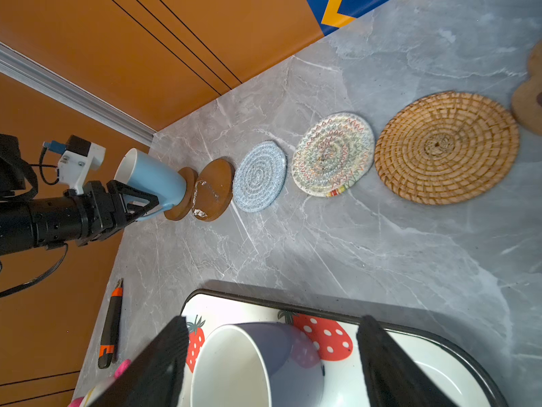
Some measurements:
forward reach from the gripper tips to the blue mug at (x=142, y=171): 30.0 centimetres
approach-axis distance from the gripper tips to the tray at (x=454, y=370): 2.6 centimetres
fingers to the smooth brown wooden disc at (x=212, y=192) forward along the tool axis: 29.9 centimetres
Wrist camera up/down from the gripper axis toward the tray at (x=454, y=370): Down
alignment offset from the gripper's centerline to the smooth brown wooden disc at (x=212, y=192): Left 10.7 centimetres, down 8.6 centimetres
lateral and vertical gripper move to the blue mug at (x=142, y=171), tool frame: Left 21.9 centimetres, down 5.0 centimetres
